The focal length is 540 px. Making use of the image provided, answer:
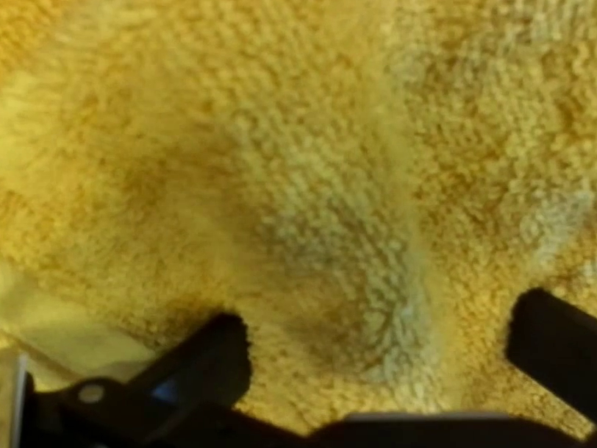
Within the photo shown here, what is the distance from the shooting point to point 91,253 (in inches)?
4.90

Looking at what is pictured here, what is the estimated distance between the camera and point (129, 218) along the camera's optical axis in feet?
0.406

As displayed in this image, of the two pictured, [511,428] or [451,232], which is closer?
[511,428]

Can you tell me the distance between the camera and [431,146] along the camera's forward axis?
0.413 feet

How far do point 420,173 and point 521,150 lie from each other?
2.3 cm

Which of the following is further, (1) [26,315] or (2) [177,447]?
(1) [26,315]

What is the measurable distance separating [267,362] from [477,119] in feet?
0.255

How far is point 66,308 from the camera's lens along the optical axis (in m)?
0.128

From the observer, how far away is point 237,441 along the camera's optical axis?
0.082 meters

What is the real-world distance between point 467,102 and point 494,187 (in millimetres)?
21

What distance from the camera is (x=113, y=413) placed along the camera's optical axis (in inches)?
3.67

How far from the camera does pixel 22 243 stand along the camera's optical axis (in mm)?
122

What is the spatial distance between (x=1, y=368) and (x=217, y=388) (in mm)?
46

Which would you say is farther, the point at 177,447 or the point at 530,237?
the point at 530,237

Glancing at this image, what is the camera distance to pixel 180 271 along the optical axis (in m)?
0.130

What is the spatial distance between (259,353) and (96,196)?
0.056 meters

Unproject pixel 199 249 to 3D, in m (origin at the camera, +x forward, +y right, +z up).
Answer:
(0.127, -0.024, -0.006)

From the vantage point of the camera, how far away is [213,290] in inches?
5.19

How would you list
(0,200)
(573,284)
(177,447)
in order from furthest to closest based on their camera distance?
1. (573,284)
2. (0,200)
3. (177,447)

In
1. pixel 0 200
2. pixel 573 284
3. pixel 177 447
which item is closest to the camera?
pixel 177 447

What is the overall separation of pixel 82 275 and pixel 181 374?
1.42 inches

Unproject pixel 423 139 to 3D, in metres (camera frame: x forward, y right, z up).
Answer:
(0.125, 0.028, 0.019)

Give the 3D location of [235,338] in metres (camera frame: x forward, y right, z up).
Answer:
(0.129, -0.015, -0.028)
